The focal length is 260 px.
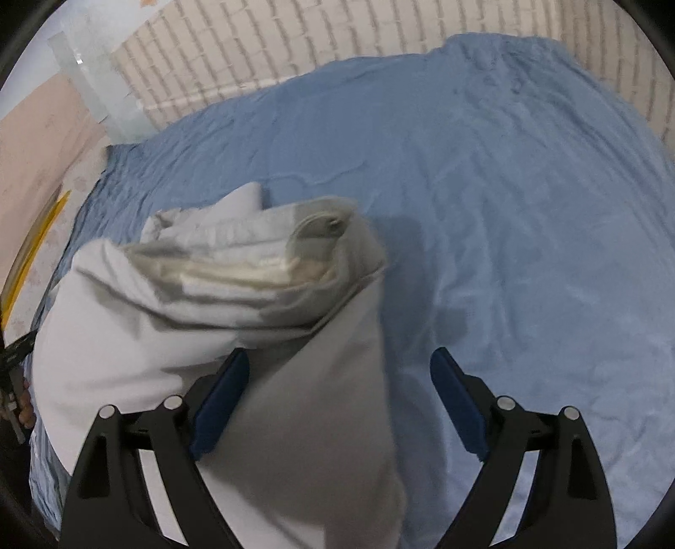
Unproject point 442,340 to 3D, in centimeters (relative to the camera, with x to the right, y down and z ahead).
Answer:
(8.8, 5.0, 20.3)

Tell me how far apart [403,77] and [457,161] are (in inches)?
15.42

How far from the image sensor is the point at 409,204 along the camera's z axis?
28.7 centimetres

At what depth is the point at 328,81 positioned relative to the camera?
22.64 inches

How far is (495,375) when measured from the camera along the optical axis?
17.4 cm

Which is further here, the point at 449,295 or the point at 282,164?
the point at 282,164

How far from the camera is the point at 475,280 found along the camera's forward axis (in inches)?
8.66

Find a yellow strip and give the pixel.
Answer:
(32, 255)

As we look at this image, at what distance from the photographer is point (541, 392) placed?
0.153m

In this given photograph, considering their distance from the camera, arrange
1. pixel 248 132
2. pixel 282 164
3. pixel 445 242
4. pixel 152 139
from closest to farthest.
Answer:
pixel 445 242
pixel 282 164
pixel 248 132
pixel 152 139

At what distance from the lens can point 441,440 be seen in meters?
0.162

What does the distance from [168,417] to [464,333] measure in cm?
21.3

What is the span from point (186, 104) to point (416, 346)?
4.102ft

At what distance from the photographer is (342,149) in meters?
0.383

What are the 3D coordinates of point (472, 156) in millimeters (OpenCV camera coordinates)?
(191, -176, 304)

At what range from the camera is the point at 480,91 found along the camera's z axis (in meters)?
0.397

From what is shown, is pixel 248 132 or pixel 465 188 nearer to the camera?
pixel 465 188

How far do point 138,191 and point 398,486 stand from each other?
2.969ft
